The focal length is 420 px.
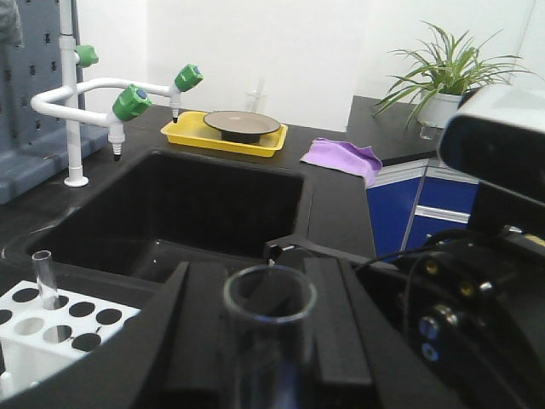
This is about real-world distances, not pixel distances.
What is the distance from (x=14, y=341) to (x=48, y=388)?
0.354m

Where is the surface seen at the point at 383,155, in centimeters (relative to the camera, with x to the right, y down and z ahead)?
(36.4, -9.2, 125.6)

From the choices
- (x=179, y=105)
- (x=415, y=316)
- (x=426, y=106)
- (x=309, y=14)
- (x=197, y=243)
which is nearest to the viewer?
(x=415, y=316)

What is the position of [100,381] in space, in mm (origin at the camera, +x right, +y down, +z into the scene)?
(-27, 32, 69)

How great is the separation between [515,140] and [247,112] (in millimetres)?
1200

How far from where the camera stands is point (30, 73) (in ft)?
2.785

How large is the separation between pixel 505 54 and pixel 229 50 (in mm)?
1284

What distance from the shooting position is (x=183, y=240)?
1121 mm

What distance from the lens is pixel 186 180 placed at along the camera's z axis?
1063 millimetres

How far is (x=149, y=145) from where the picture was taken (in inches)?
43.26

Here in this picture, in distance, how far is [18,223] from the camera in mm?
696

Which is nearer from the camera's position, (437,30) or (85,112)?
(85,112)

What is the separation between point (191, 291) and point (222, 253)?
3.338ft

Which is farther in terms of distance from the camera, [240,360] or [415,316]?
[415,316]

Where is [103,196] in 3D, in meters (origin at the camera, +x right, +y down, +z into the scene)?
(-0.320, 0.021, 0.849)

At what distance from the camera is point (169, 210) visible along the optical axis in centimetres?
110.1

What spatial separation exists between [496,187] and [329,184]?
824 mm

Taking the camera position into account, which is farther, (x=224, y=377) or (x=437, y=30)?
(x=437, y=30)

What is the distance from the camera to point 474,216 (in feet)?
0.712

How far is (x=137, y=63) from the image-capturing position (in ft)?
4.532

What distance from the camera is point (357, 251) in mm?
740

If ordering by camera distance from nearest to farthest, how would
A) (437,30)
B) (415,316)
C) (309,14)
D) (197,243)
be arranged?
(415,316) → (197,243) → (309,14) → (437,30)

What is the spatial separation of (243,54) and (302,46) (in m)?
0.192
